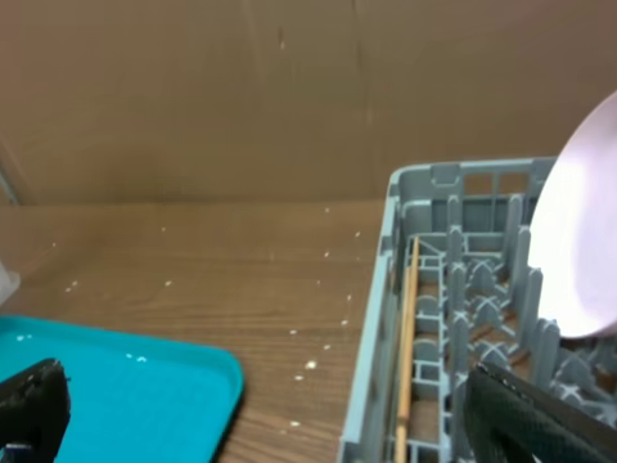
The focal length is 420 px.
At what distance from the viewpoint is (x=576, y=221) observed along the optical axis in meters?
0.368

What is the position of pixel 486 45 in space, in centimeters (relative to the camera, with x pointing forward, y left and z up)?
(50.1, -20.4, 21.5)

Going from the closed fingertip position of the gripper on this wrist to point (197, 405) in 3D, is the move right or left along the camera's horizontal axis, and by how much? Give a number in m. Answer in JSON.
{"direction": "left", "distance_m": 0.091}

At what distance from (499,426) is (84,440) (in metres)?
0.390

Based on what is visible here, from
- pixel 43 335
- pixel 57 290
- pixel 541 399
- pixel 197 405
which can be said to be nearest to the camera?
pixel 541 399

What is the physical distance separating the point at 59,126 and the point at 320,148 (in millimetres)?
506

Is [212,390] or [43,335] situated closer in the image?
[212,390]

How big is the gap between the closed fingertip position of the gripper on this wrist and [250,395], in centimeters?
30.6

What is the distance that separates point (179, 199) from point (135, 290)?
0.252m

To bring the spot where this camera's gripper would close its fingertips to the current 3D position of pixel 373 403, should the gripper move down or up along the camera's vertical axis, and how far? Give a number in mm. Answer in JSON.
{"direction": "down", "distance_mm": 72}

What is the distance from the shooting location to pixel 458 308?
37.0 centimetres

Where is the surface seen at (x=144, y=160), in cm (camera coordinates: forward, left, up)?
(72.1, 29.4, 12.8)

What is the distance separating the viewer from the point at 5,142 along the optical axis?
811mm

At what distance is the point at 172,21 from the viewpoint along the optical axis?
56.2cm

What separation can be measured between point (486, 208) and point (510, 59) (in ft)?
0.602

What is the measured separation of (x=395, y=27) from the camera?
1.667ft

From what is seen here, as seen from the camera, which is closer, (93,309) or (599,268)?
(599,268)

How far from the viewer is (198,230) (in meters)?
0.650

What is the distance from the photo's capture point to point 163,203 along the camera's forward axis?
75.8 cm

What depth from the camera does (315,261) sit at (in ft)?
1.740

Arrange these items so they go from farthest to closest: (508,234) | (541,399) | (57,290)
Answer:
(57,290), (508,234), (541,399)

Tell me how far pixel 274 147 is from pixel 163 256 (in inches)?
9.24

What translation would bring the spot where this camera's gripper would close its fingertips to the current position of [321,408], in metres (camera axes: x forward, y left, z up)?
(0.261, -0.021, -0.115)

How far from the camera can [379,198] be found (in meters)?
0.635

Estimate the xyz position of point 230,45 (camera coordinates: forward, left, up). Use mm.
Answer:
(562, 107, 255)

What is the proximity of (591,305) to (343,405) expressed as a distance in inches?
7.74

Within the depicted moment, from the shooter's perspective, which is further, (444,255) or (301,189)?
(301,189)
